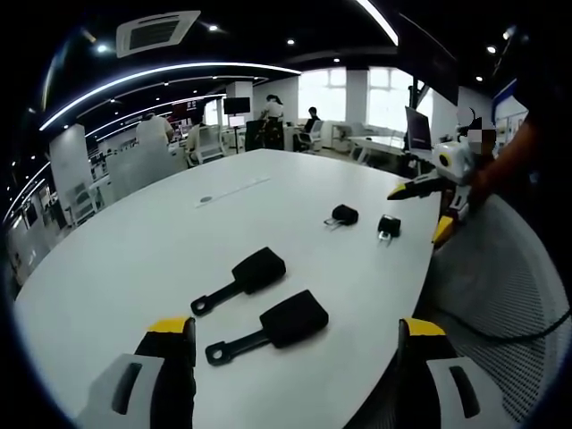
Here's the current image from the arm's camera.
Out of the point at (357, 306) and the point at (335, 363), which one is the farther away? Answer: The point at (357, 306).
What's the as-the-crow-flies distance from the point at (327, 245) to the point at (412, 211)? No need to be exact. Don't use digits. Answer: Three hundred six millimetres.
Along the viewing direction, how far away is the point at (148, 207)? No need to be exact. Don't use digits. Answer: Four hundred eighty-nine millimetres.
